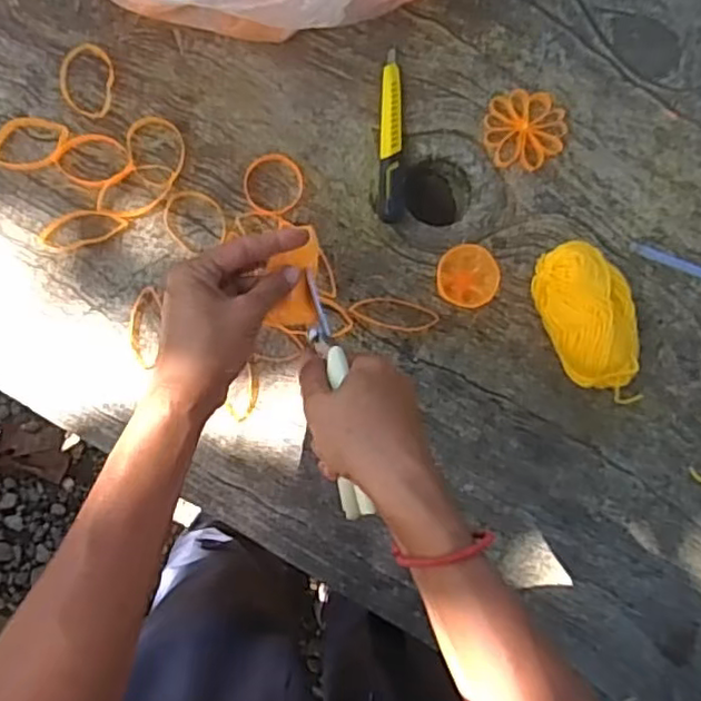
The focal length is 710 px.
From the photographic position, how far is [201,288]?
1.362ft

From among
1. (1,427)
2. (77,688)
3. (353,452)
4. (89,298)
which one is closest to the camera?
(77,688)

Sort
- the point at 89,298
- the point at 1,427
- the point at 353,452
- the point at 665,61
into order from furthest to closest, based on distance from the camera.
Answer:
1. the point at 1,427
2. the point at 665,61
3. the point at 89,298
4. the point at 353,452

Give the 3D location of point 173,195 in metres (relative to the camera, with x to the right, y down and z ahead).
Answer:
(-0.140, -0.122, 0.552)

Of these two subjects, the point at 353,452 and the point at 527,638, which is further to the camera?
the point at 353,452

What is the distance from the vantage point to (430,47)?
1.915 feet

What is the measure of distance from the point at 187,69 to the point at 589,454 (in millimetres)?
447

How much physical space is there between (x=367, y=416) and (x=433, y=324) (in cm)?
19.6

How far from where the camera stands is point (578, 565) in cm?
58.0

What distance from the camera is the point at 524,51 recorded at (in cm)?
59.2

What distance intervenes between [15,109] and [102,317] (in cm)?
17.7

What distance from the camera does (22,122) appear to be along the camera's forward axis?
1.775 ft

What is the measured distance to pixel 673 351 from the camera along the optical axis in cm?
59.4

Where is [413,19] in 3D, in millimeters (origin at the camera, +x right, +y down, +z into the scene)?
(50, -269, 584)

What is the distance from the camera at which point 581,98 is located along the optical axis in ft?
1.954

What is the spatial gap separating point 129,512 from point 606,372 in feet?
1.184

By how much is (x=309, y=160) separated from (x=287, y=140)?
2.4 cm

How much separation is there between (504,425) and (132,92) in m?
0.397

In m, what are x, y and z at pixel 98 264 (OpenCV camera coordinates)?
(-0.198, -0.068, 0.547)

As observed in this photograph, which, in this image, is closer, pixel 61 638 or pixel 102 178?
pixel 61 638

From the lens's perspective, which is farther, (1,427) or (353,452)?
(1,427)

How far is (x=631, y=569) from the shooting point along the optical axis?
585mm

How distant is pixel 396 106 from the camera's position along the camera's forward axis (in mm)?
570
